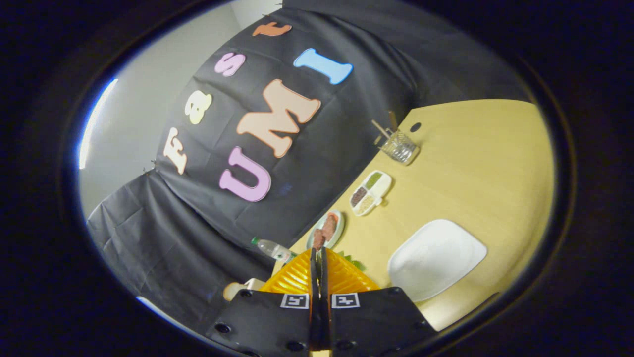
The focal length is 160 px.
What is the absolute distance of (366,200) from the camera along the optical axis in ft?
1.61

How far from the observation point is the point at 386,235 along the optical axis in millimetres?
335

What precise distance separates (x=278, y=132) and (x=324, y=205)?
52.0cm

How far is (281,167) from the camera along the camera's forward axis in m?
0.83

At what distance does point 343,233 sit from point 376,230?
0.15m

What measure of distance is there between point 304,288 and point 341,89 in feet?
2.89

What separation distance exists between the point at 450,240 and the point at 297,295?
9.46 inches

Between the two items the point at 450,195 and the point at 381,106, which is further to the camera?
the point at 381,106

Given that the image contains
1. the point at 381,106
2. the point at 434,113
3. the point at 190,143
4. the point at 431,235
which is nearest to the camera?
the point at 431,235

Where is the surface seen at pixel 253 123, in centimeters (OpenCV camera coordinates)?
(-35.3, -36.9, 74.5)

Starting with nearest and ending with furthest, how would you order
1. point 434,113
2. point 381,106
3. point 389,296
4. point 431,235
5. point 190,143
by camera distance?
point 389,296 → point 431,235 → point 434,113 → point 381,106 → point 190,143

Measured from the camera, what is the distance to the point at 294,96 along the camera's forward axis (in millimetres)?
704

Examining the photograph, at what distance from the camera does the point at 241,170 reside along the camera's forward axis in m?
0.84

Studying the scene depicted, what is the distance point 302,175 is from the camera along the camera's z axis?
851 millimetres

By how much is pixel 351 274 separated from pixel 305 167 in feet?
2.52

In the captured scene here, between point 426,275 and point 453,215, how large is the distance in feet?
0.41

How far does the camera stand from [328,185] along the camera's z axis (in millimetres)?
869

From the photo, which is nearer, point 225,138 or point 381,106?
point 381,106

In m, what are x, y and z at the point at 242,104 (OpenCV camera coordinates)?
(-0.427, -0.502, 0.704)

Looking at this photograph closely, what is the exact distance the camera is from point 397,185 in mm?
430

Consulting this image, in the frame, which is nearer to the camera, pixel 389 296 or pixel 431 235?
pixel 389 296

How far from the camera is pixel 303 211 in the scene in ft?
3.03

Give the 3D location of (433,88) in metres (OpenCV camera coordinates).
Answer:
(0.628, -0.618, 0.575)
